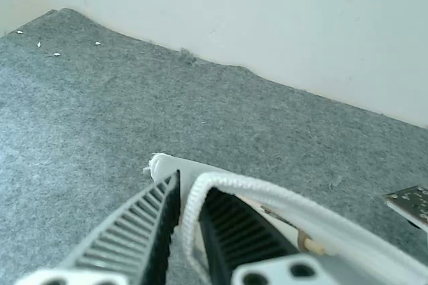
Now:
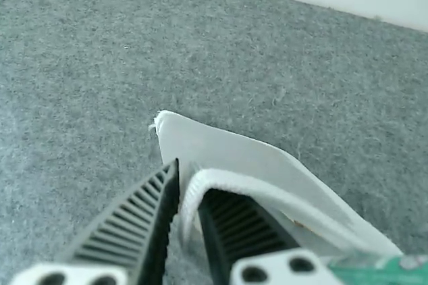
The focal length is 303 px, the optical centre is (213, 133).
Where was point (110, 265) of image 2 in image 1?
on the gripper
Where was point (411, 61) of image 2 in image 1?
out of view
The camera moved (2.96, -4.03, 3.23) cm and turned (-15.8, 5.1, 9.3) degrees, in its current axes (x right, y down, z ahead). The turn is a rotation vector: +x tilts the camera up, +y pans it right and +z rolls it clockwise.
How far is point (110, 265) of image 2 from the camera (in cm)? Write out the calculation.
Same point in image 1: it moves with the camera, so can't triangulate
Depth by eye ≈ 7.8 cm
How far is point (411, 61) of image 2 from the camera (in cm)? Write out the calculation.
Same point in image 1: out of view, so can't triangulate
Depth by eye ≈ 36.1 cm
